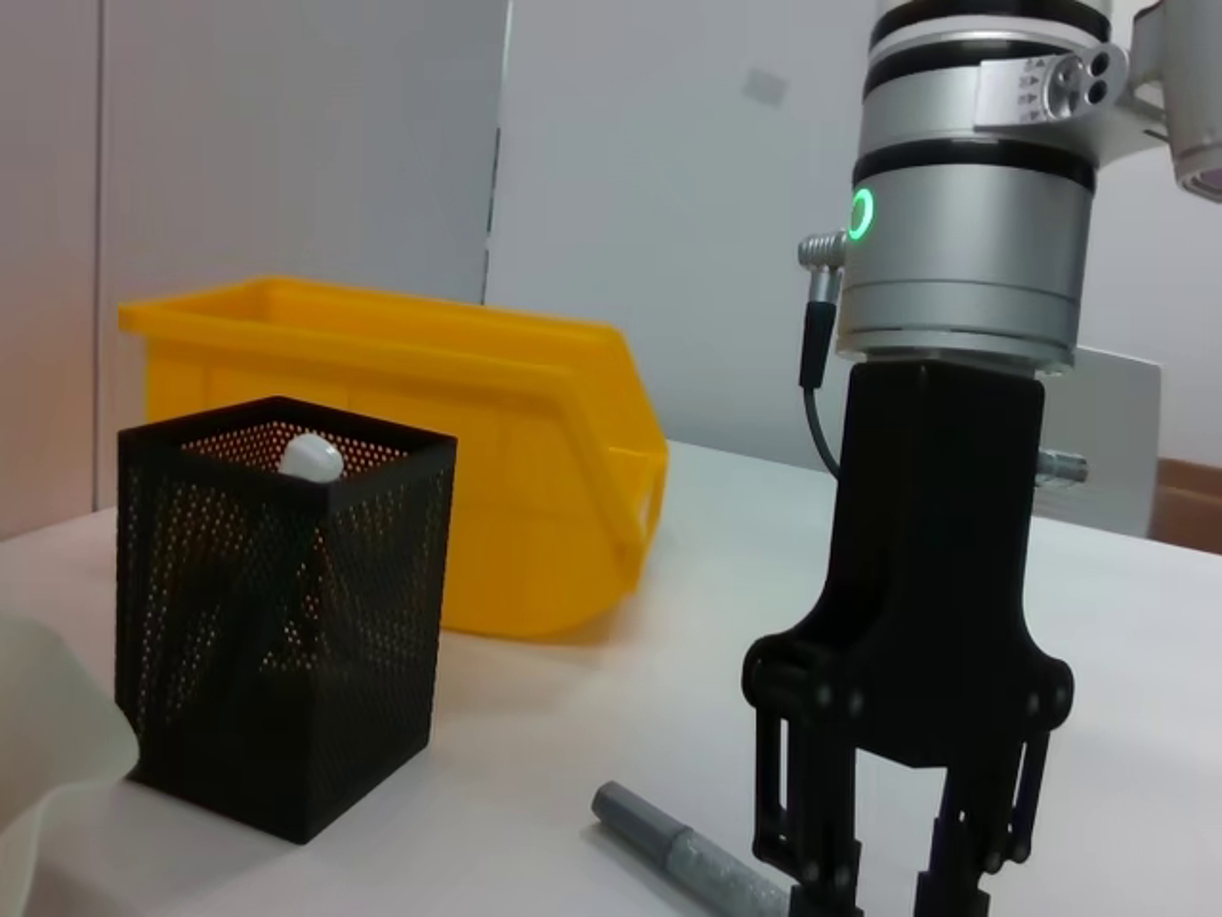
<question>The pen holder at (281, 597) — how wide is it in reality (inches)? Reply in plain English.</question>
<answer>To grasp the pen holder at (281, 597), the gripper must open about 3.9 inches.</answer>
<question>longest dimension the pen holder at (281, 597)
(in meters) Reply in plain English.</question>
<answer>The longest visible dimension of the pen holder at (281, 597) is 0.138 meters.</answer>
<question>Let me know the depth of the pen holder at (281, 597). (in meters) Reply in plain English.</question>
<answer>Seen from the camera, the pen holder at (281, 597) lies at a depth of 0.323 meters.</answer>
